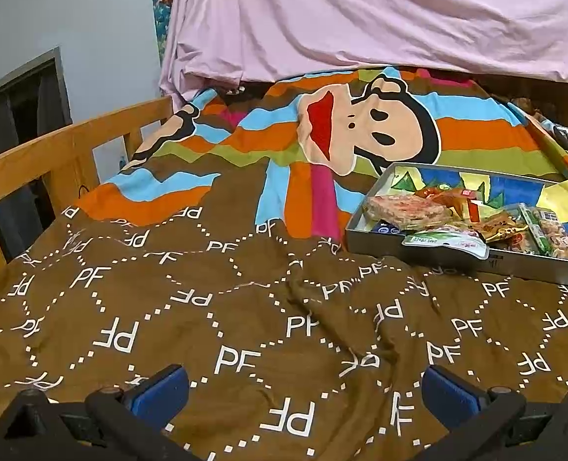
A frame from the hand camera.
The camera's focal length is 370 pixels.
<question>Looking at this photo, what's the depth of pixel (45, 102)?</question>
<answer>130.8 centimetres</answer>
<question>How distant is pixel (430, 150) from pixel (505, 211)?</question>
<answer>25.4 centimetres</answer>
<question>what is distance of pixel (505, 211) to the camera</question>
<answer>44.1 centimetres</answer>
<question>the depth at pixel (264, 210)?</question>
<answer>47.6 centimetres</answer>
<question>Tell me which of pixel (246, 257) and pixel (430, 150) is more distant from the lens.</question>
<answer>pixel (430, 150)</answer>
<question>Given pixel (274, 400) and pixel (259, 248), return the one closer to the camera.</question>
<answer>pixel (274, 400)</answer>
